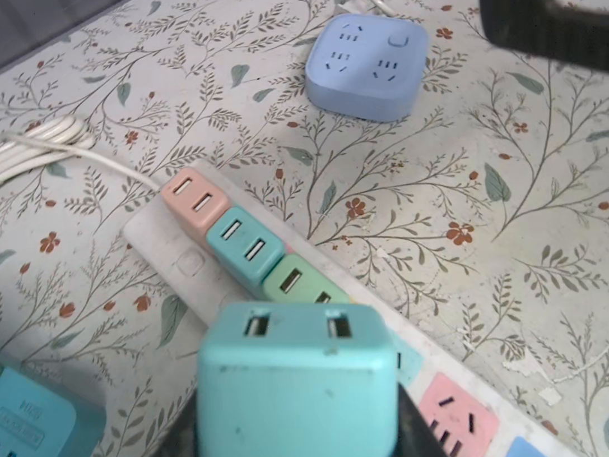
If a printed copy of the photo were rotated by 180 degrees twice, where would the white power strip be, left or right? left
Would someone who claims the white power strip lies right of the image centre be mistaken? yes
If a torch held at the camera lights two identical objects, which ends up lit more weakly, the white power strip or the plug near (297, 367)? the white power strip
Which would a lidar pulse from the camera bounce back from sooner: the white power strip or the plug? the plug
